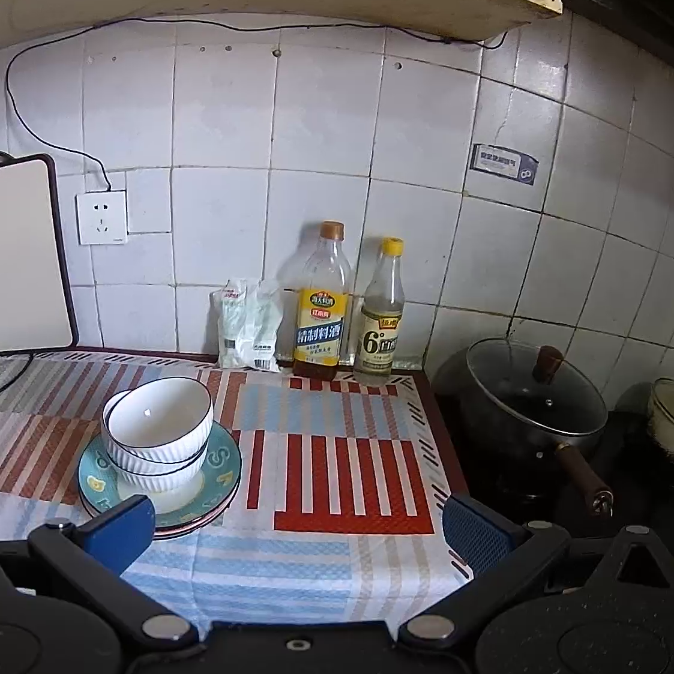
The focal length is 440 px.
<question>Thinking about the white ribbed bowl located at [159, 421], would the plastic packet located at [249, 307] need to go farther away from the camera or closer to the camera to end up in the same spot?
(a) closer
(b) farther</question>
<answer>a</answer>
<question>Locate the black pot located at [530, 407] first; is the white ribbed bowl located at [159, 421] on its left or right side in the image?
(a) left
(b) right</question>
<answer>a</answer>
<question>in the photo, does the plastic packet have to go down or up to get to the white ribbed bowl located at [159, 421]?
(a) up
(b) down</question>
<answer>b</answer>
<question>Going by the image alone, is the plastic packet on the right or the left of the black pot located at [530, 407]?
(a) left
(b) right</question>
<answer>a</answer>
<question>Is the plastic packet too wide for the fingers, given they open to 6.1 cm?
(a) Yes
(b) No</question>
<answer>a</answer>
